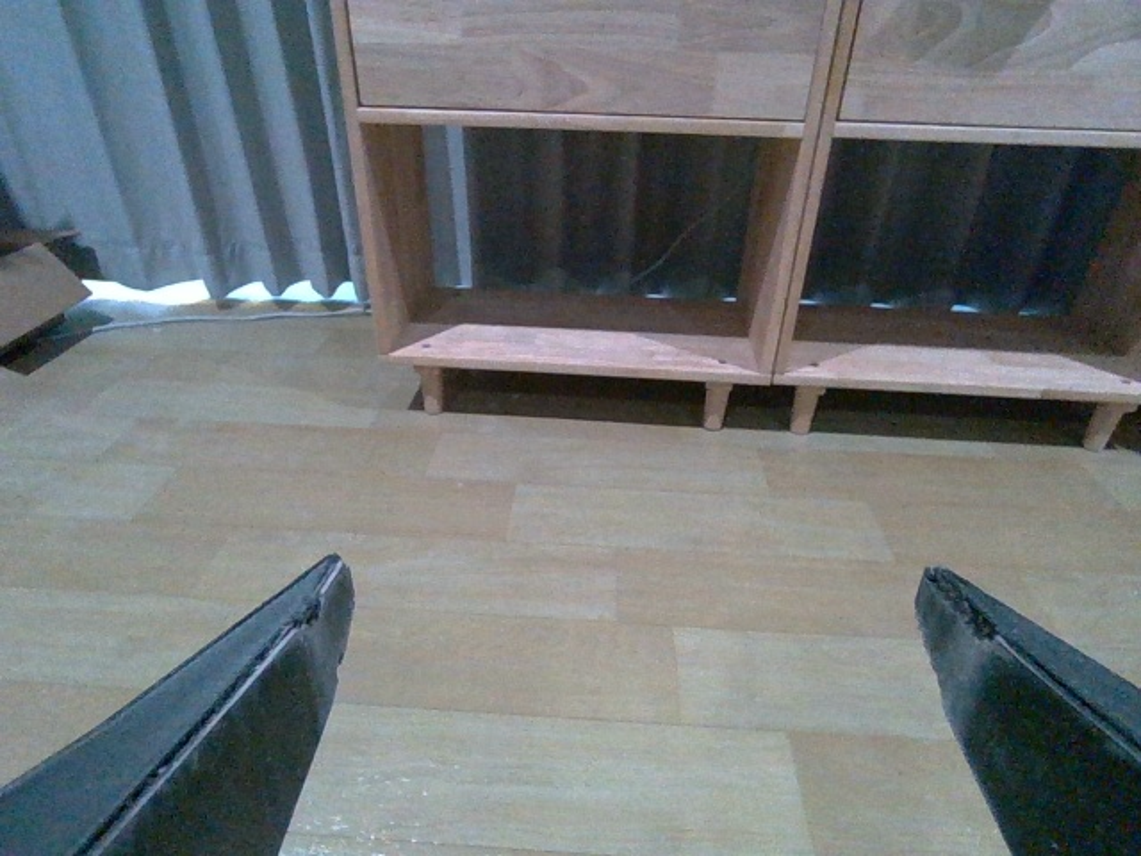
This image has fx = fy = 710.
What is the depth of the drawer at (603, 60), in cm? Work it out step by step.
Actual size ~ 53.7 cm
Edge pixels: (355, 60), (813, 60)
Size in the image = 813 - 355 = 458 px
Distance = focal length * actual size / size in the image = 710 * 53.7 / 458 = 83.2 cm
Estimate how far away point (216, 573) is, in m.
0.871
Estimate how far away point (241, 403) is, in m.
1.200
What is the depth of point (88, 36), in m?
1.158
